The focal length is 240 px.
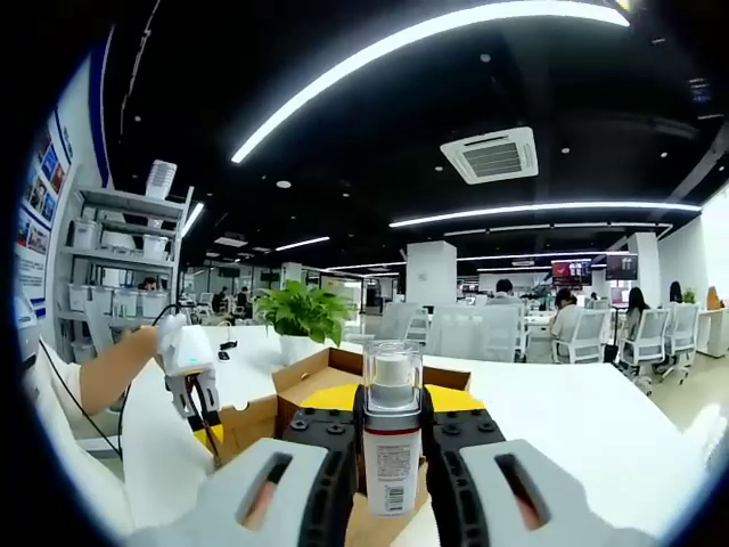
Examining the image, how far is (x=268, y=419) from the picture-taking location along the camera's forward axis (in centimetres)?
33.0

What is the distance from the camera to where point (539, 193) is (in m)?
2.87

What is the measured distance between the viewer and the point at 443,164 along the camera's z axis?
262.1cm

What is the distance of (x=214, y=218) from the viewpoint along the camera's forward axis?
387.6 centimetres

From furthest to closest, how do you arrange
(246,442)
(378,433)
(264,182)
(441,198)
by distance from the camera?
(441,198) → (264,182) → (246,442) → (378,433)

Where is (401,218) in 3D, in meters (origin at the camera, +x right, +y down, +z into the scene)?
(0.314, -1.084, 4.314)

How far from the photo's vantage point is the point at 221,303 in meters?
4.67

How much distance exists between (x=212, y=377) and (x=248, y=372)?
0.50m

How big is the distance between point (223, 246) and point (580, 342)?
22.432 feet

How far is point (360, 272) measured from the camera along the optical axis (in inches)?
206.22

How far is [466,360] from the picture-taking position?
3.280ft

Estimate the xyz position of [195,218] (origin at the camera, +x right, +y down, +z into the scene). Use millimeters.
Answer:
(-3682, -1151, 3488)

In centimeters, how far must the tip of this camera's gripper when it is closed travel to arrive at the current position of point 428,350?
110.3

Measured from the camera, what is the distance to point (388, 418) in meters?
0.09

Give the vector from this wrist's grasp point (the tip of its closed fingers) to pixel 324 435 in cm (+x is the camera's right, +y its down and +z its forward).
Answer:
(-3.1, -0.3, -6.2)

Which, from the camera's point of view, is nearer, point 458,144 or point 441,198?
point 458,144

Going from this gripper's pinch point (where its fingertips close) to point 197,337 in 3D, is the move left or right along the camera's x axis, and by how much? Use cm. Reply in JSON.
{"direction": "left", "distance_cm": 25.7}

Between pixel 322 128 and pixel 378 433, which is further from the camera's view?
pixel 322 128

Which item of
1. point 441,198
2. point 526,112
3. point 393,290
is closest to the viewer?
point 526,112

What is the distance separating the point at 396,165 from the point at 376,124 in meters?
0.75

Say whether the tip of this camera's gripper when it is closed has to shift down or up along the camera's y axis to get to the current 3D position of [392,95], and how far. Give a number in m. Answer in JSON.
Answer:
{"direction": "up", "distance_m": 1.619}

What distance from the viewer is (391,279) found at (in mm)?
5124

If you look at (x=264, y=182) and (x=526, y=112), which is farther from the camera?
(x=264, y=182)

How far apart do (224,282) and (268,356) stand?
5.23 metres

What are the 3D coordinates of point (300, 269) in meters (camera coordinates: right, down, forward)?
(-1.994, -0.185, 5.445)

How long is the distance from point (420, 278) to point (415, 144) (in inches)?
145.34

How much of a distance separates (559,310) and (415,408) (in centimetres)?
287.5
